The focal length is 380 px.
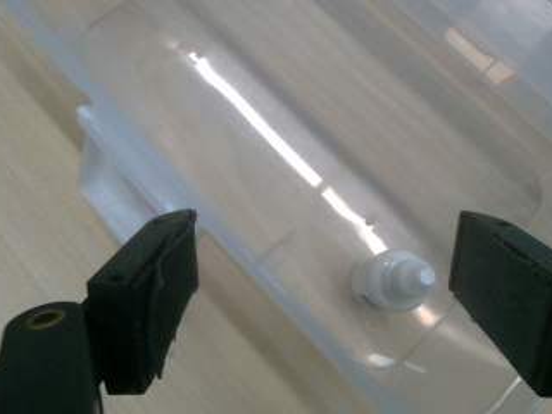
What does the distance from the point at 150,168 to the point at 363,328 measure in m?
0.16

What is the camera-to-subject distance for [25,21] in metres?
0.27

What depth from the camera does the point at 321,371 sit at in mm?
219

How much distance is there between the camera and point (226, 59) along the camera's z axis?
0.26m

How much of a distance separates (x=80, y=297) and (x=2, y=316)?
0.149 feet

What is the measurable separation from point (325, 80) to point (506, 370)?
21.7 centimetres

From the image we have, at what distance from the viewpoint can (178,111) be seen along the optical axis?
25.4 cm

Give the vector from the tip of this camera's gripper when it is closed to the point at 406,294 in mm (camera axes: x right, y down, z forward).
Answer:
(42, 30, 42)

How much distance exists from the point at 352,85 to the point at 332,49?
0.103 ft

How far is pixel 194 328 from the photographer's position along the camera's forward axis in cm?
22.4

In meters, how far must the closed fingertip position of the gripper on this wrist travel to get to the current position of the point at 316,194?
0.13

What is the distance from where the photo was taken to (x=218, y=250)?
0.769 feet

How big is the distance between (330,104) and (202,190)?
10.4 centimetres

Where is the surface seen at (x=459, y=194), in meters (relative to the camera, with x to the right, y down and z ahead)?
(0.121, -0.009, 0.242)

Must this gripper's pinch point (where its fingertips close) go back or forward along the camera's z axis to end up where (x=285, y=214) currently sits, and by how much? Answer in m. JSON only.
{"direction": "forward", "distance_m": 0.127}

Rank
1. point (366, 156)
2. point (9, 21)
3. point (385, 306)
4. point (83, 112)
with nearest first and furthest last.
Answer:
point (83, 112), point (385, 306), point (366, 156), point (9, 21)

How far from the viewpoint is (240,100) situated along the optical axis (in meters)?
0.26

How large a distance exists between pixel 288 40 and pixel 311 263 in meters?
0.16

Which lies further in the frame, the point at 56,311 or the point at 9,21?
the point at 9,21

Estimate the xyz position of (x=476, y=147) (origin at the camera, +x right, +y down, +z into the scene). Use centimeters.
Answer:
(13.7, -4.0, 24.9)

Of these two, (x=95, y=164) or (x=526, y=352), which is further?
(x=95, y=164)

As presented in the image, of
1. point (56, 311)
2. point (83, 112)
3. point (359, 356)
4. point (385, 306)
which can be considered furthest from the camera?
point (359, 356)

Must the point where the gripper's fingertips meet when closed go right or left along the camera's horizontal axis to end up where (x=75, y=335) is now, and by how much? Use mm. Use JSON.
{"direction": "left", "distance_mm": 45}

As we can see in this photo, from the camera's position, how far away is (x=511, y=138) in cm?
25.0

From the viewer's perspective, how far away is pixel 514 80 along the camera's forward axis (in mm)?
260

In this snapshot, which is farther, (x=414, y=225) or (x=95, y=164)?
(x=414, y=225)

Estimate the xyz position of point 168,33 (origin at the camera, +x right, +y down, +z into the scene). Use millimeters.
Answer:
(-76, -123, 266)
